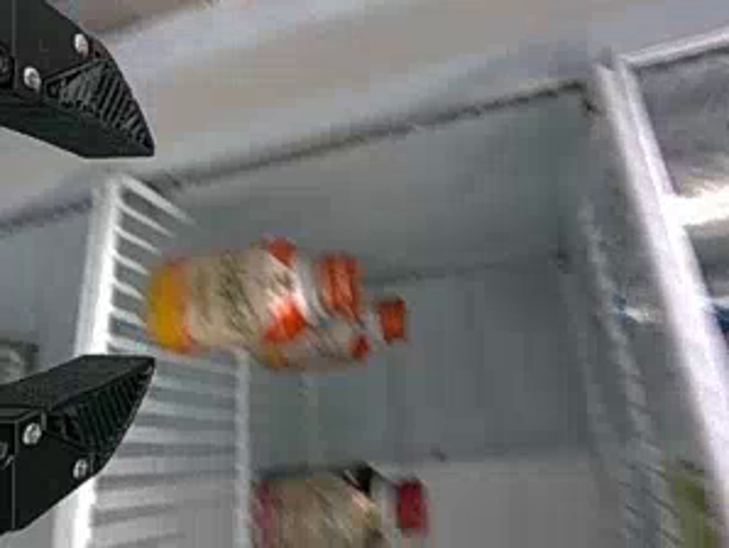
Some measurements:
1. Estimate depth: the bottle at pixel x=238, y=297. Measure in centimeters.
Approximately 30.7 cm.
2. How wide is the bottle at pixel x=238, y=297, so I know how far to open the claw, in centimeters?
5.6 cm, roughly.
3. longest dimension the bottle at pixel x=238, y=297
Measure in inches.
Estimated 5.2 in.
